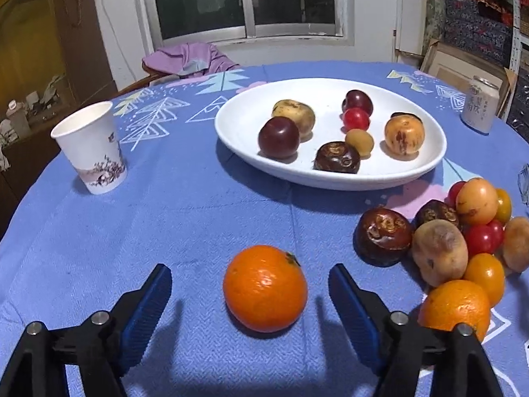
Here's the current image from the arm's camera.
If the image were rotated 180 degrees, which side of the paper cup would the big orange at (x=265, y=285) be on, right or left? left
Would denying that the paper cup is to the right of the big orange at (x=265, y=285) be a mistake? no
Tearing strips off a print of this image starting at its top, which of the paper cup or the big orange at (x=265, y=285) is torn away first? the paper cup
